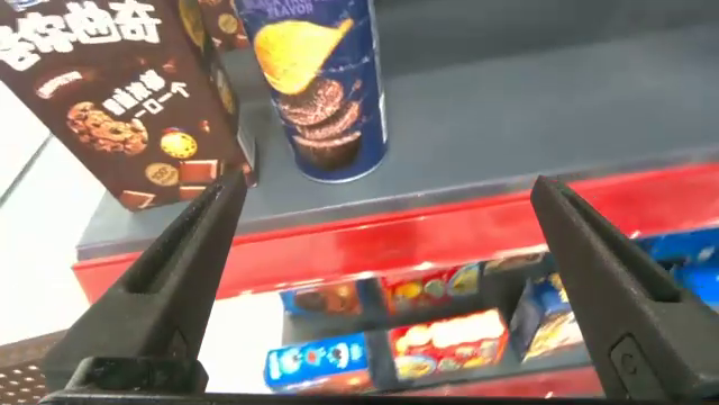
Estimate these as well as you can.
[request] Let me know the depth of the point at <288, 321>. In mm, please.
[reply] 542 mm, roughly.
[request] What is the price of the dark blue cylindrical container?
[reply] Can't tell from the photo
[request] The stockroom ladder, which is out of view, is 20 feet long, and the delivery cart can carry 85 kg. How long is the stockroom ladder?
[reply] 20 feet
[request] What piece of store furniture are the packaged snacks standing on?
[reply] Shelf
[request] What is the depth value of the point at <197, 98> in mm?
[reply] 159 mm.
[request] Am I right that the point at <439, 374> is closer to the camera than the brown cardboard cookie box at <124, 101>, or not? Reply YES or NO.
[reply] NO
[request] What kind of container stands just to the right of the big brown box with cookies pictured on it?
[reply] Canister
[request] The brown cardboard cookie box at <124, 101> from the point at <404, 110>, distance in mm?
[reply] Around 155 mm, point to point.
